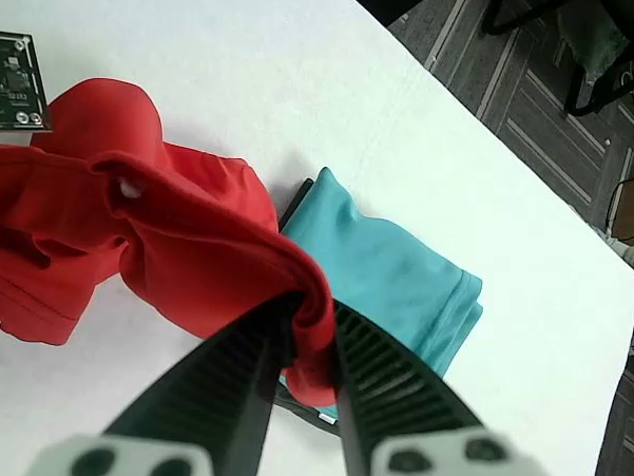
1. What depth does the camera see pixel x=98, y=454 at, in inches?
Roughly 2.9 in.
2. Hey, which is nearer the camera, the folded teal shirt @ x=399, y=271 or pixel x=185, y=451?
pixel x=185, y=451
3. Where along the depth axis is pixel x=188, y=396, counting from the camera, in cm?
I'd say 9.4 cm.
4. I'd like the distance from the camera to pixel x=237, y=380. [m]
I'd say 0.099 m.
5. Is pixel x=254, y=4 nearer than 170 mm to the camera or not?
no
